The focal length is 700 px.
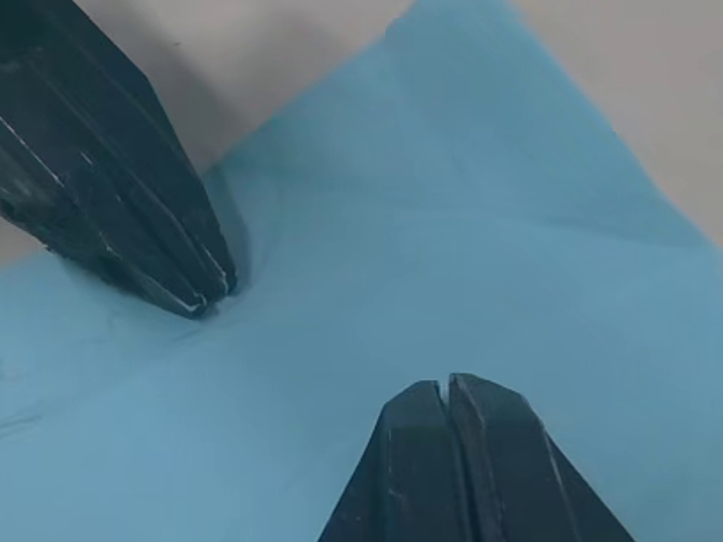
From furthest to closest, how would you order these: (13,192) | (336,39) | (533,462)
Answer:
(336,39) → (13,192) → (533,462)

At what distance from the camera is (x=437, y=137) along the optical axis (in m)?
0.132

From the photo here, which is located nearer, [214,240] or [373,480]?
[373,480]

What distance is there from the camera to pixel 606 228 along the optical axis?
0.112m

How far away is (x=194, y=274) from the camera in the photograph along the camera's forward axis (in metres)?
0.115

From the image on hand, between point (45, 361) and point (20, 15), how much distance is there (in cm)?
5.4

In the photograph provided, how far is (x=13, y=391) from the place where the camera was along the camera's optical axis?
111mm

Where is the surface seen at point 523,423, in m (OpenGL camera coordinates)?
(0.018, -0.017, -0.075)

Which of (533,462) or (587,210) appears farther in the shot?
(587,210)

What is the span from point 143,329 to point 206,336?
0.012 m

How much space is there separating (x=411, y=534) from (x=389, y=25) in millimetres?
119

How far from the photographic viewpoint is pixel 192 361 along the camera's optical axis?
110 mm

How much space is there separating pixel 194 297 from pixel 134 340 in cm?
1.3

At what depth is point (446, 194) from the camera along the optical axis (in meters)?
0.125

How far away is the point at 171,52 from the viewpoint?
0.168m

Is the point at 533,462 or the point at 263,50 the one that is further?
the point at 263,50

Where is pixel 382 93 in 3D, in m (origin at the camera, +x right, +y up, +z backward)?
(0.004, 0.035, -0.142)

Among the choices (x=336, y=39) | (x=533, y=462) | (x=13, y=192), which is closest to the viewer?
(x=533, y=462)

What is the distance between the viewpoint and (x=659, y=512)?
0.083 metres

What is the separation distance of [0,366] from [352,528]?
0.253 feet

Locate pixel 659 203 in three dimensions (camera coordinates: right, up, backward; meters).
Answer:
(0.050, 0.011, -0.115)

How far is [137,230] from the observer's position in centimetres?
10.8
